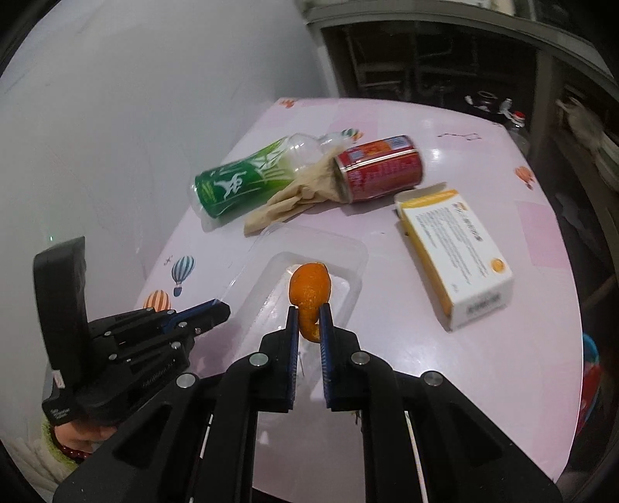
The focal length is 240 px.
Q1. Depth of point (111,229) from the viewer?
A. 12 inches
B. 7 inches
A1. A

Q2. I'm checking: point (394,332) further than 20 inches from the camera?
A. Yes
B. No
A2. B

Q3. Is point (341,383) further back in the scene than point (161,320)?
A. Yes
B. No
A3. B

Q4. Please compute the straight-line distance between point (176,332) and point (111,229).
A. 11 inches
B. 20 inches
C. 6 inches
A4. A

